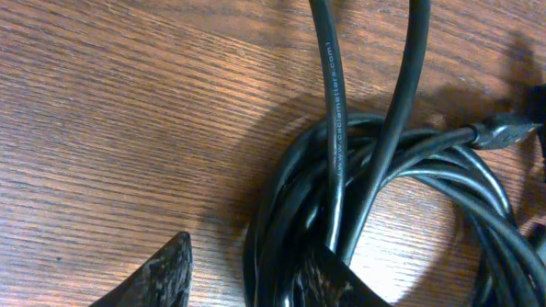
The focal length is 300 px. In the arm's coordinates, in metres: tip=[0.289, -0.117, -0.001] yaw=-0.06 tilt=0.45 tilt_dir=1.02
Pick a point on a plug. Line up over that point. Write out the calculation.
Plug: pixel (506, 128)
Where the gripper would land: (249, 249)
Gap right in the picture ~ 0.094 m
Gap up in the picture ~ 0.040 m
Picture right, in the arm's axes = (cos(yaw), sin(yaw)) = (cos(-0.06), sin(-0.06)) = (0.998, -0.060)
Picture up, in the arm's axes = (-sin(yaw), cos(yaw)) = (0.060, 0.998)
Move = gap right * picture right + gap up * picture up = 0.094 * (0.998, -0.060) + 0.040 * (0.060, 0.998) = (0.096, 0.034) m
Target = tip + move = (0.289, -0.117) + (0.096, 0.034) = (0.385, -0.083) m
Distance to move = sqrt(0.096**2 + 0.034**2) = 0.102 m
Lined up to begin with (within 0.02 m)? 0.102 >= 0.02, so no
